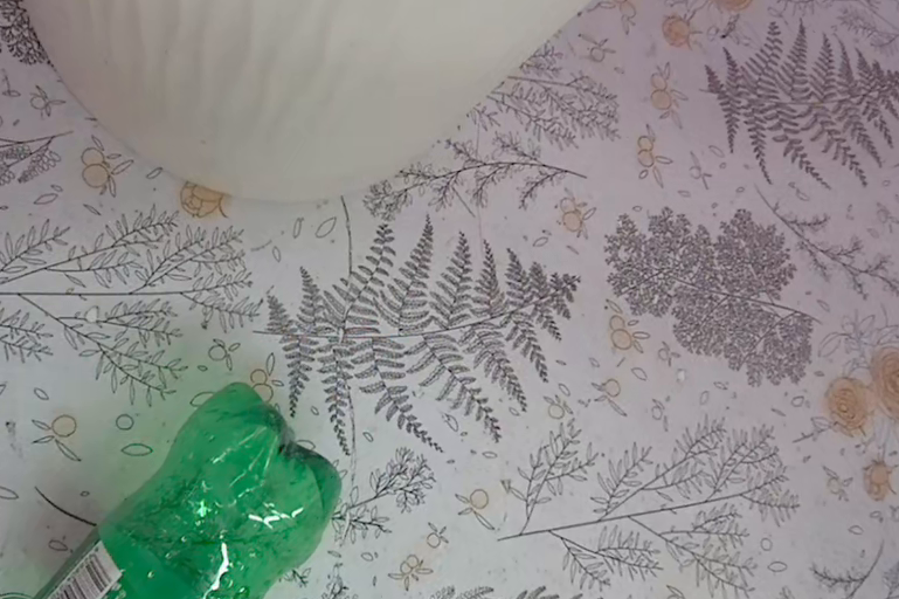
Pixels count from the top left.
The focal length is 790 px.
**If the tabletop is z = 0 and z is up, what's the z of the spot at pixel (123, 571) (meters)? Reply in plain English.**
Measured up from the tabletop, the spot at pixel (123, 571) is at 0.059m.

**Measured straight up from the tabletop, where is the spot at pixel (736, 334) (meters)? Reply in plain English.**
Relative to the tabletop, the height of the spot at pixel (736, 334) is 0.000m.

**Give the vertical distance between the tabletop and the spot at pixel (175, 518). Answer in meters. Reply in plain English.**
Measured up from the tabletop, the spot at pixel (175, 518) is at 0.061m.

